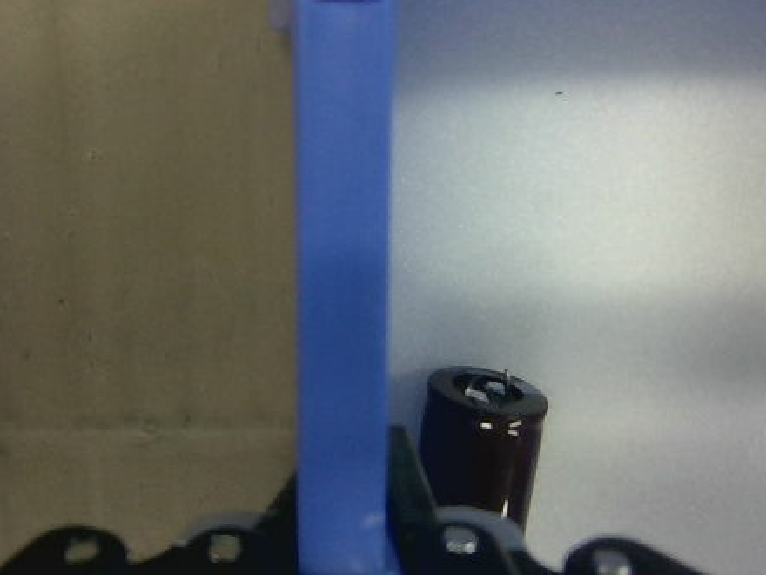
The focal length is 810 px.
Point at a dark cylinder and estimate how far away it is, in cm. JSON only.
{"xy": [483, 419], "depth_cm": 18.6}
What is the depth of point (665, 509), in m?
0.22
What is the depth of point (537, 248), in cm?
21.0
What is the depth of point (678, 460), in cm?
22.0
